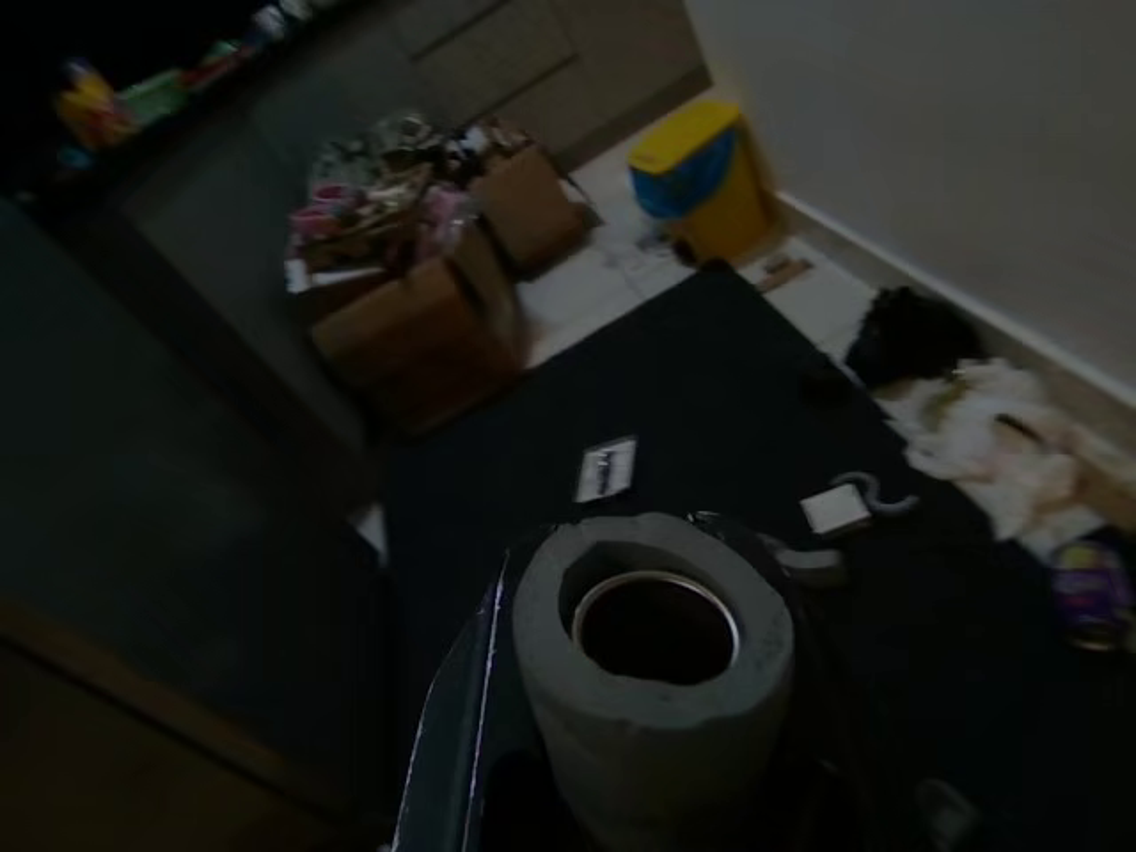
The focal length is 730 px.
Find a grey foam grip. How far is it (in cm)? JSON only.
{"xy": [629, 737], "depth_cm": 6.0}
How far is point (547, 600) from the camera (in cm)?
6.9
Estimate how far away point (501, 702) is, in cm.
6.6
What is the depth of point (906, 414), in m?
1.051
